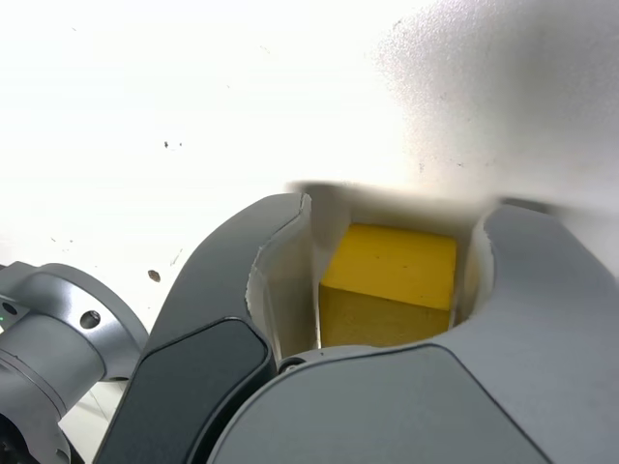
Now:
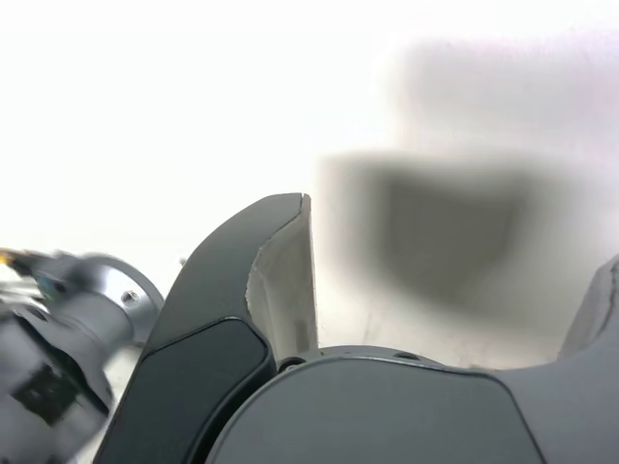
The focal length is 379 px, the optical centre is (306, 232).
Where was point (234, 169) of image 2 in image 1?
[185, 124]
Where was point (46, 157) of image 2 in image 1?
out of view
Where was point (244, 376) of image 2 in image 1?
on the gripper
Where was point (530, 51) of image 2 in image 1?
out of view
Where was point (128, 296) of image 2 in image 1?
[89, 318]
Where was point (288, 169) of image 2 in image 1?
[265, 113]
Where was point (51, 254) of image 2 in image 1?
[7, 264]
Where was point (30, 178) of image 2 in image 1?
out of view
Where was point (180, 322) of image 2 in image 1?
on the gripper
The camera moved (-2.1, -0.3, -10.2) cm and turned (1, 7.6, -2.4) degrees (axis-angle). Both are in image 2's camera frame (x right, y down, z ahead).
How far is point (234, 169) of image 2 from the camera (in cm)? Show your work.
In image 1: (185, 124)
Lens distortion: small
Corrected for the turn = (185, 124) rotated by (-1, -7.6, 2.4) degrees = (132, 119)
Parallax in x = 132 − 234 = -102 px
Pixels from centre = 132 − 306 = -174 px
Depth = (focal length × move right − pixels from centre × move ahead) / parallax = (379 × (-2.1) − (-174) × (-10.2)) / (-102) = (-795.9 − 1774.8) / (-102) = -2570.7 / (-102) = 25.2 cm
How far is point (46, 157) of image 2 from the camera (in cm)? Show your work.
In image 1: out of view, so can't triangulate
Depth ≈ 28.9 cm
